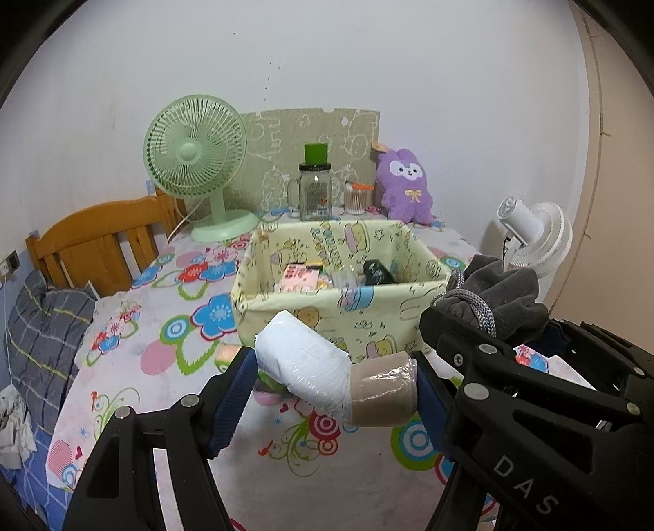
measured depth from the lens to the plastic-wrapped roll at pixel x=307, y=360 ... 10.4 centimetres
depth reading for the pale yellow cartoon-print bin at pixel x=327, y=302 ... 19.3 centimetres
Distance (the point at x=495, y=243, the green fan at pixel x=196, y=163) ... 100.6 centimetres
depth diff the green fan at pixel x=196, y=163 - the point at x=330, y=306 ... 18.3 centimetres
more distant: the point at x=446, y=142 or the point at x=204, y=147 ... The point at x=446, y=142
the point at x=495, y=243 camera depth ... 82.6 centimetres
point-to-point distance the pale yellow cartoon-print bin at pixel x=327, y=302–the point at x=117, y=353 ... 30.2 centimetres
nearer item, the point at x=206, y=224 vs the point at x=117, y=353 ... The point at x=117, y=353
